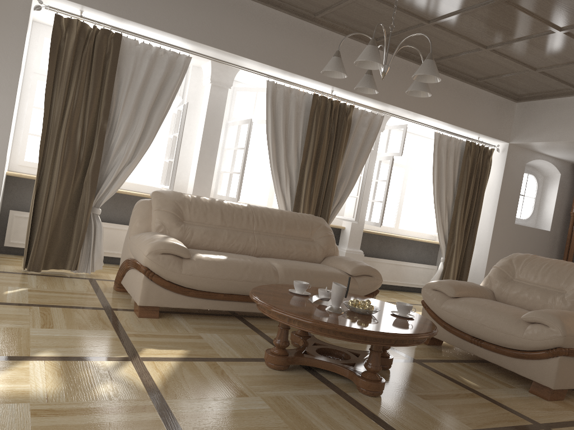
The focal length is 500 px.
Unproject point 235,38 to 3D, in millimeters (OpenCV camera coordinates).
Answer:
(-496, -1704, 4804)

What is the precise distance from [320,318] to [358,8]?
130 inches

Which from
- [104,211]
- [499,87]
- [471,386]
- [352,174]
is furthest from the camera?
[499,87]

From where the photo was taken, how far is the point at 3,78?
395 cm

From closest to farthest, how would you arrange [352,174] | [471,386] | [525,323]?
[471,386] → [525,323] → [352,174]

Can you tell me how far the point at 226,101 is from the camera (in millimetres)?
5764

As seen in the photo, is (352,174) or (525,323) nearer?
(525,323)

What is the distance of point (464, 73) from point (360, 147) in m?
1.61

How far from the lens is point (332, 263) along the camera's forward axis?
456 cm

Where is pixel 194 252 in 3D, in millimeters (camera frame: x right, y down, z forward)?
(-704, 283, 3770)

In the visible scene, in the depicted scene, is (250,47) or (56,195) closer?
(56,195)

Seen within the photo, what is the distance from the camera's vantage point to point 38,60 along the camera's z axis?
4.93 m

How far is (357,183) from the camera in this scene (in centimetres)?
633

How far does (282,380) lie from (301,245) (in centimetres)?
198

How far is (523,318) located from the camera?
343cm

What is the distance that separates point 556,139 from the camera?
614 cm

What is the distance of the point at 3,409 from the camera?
1.89 meters

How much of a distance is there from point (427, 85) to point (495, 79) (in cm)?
334

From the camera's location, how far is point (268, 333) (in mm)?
3639

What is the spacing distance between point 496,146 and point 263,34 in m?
3.81

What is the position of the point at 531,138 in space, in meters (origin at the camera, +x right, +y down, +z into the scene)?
(3.17, -1.00, 6.45)

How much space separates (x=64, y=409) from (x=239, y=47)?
3.75m

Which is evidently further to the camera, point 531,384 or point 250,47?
point 250,47
